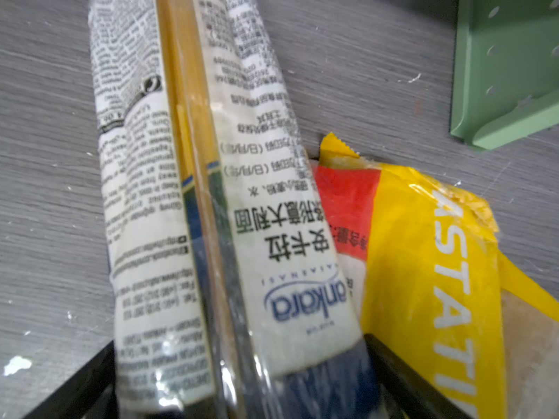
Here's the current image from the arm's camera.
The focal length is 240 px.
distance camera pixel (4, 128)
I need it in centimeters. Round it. 10
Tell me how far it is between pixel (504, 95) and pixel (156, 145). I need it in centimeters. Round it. 19
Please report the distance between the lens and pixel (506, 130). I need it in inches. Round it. 6
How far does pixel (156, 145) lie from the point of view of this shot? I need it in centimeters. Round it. 7
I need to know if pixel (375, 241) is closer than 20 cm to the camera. yes
